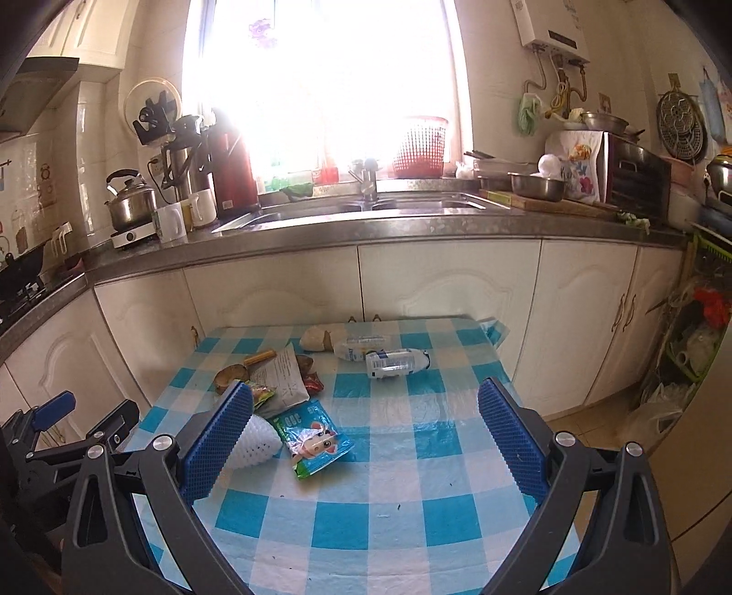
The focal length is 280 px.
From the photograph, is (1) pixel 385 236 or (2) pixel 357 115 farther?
(2) pixel 357 115

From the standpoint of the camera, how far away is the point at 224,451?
0.08 meters

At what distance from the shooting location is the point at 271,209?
2.918ft

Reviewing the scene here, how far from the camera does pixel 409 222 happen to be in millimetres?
489

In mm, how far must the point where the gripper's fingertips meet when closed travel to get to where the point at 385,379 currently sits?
314

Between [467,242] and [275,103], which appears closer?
[467,242]

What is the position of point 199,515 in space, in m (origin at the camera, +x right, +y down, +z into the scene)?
(-0.191, 0.240, 0.208)

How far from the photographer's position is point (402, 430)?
335 mm

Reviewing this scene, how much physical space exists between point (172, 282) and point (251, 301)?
21.9cm

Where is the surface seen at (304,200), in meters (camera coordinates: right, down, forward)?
(-0.226, -0.366, 0.938)

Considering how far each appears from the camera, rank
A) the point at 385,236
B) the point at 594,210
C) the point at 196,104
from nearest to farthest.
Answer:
the point at 385,236, the point at 594,210, the point at 196,104

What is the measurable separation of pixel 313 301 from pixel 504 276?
417 millimetres

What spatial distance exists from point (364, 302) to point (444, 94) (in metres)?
0.97

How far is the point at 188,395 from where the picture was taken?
39.7 centimetres

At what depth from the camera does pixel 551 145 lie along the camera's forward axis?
78.6 cm

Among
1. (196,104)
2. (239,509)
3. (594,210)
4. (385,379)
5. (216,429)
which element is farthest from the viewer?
(196,104)

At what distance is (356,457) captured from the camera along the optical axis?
0.985 feet

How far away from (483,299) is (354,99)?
0.93 meters

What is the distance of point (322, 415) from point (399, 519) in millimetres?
172

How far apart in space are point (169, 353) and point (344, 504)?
0.68 meters

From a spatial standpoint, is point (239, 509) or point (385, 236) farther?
point (385, 236)

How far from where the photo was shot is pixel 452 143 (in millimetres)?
982

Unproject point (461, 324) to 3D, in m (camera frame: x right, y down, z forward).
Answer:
(0.193, 0.044, 0.559)

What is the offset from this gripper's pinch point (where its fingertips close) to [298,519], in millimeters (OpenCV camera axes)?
(-73, 188, 94)

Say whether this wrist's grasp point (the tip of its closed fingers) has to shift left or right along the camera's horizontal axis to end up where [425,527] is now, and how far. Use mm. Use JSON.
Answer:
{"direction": "right", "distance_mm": 56}

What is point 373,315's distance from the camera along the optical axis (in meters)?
0.60

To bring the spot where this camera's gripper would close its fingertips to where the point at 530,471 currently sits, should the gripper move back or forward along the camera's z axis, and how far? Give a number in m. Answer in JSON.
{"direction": "back", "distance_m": 0.067}
